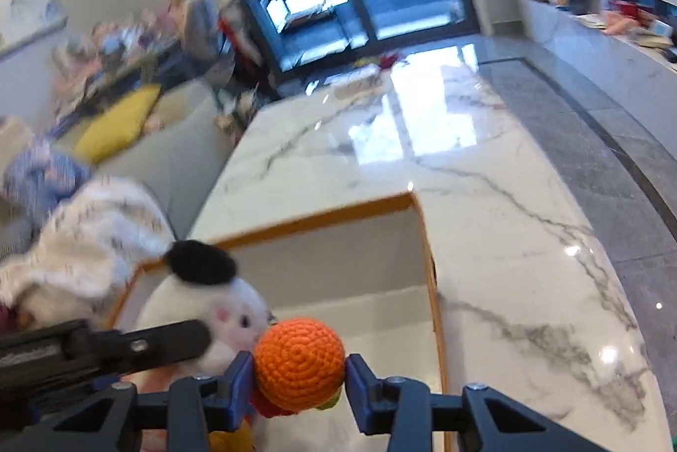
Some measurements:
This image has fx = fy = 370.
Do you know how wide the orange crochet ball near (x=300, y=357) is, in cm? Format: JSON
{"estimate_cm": 3.0}
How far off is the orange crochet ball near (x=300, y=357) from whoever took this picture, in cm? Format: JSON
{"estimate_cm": 11.6}
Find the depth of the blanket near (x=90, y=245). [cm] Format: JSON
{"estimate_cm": 81.5}
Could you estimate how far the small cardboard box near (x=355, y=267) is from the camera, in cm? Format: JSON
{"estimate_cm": 35.0}
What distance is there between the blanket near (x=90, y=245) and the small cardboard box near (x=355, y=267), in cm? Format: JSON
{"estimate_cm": 74.1}
